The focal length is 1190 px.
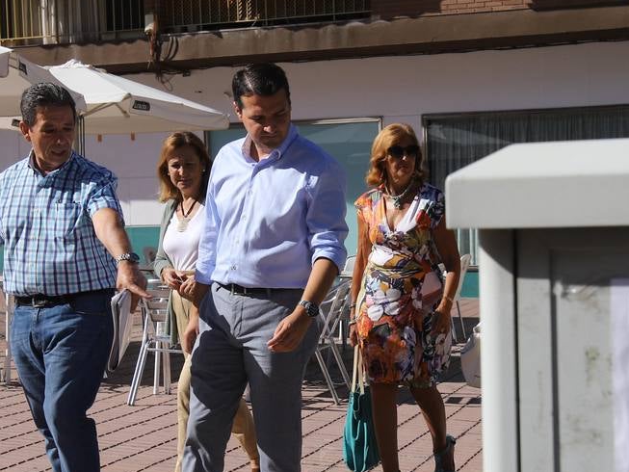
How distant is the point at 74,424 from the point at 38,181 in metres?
0.92

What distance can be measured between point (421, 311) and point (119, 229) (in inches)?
61.7

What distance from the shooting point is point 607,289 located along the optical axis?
1.59 m

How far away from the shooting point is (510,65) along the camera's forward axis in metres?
16.1

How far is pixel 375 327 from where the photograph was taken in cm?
532

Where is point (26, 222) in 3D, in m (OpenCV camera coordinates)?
(-1.07, -0.05, 4.56)

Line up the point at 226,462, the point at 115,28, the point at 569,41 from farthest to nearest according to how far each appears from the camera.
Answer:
the point at 115,28
the point at 569,41
the point at 226,462

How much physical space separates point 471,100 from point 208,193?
40.9 ft

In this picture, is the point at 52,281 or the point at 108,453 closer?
the point at 52,281

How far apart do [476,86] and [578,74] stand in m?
1.41

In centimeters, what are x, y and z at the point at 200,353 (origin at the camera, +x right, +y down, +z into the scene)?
(-39, 40, 413)

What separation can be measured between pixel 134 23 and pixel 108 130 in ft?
21.8

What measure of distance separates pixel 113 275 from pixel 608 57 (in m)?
12.2

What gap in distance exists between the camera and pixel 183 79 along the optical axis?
18135 millimetres

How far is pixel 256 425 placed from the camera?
13.4ft

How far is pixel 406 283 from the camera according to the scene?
533cm

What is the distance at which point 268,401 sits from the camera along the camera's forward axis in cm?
403

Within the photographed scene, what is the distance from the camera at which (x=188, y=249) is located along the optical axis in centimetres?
611

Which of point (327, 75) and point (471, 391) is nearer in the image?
point (471, 391)

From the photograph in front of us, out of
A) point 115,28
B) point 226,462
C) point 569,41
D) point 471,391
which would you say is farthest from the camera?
point 115,28

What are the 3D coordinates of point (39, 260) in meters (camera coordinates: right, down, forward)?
(-1.01, 0.09, 4.49)

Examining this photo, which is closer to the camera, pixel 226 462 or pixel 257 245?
pixel 257 245

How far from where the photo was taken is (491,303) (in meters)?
1.64
